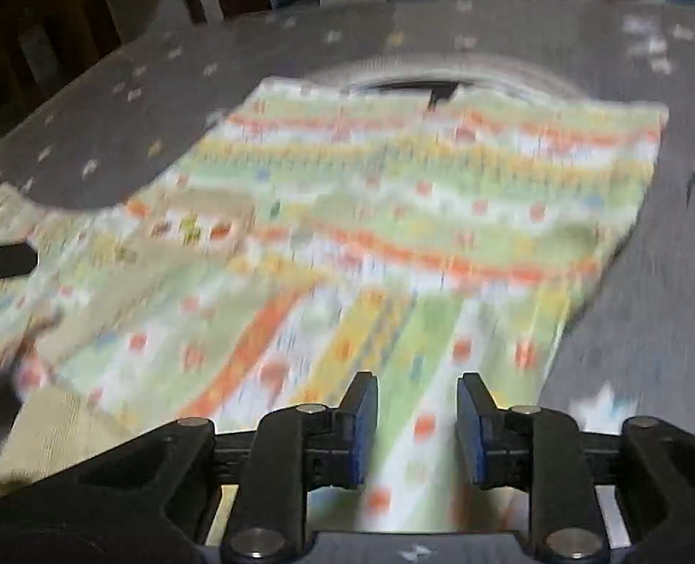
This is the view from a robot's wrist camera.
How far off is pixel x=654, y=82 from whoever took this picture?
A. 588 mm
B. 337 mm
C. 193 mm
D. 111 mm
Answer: B
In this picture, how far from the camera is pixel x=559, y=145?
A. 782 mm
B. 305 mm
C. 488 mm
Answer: B
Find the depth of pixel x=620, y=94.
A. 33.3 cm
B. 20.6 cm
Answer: A
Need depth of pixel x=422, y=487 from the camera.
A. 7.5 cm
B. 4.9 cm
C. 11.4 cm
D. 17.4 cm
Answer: D
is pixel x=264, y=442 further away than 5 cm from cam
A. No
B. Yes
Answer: B
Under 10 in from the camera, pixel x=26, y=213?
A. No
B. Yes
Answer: A
